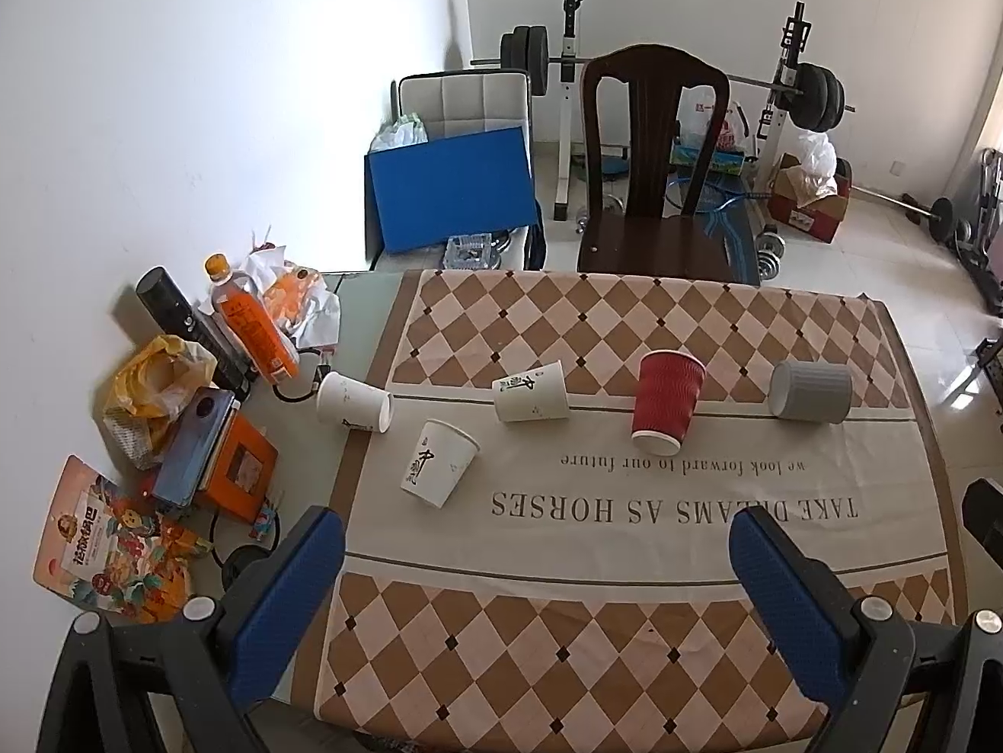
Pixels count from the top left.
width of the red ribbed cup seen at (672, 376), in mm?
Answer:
75 millimeters
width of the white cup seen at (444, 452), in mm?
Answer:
62 millimeters
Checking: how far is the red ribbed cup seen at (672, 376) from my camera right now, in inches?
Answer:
21.9 inches
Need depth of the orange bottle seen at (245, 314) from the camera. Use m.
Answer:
0.532 meters
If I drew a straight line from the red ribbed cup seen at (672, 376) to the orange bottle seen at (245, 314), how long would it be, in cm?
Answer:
55.8 centimeters
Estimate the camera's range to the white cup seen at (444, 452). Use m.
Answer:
0.526 meters
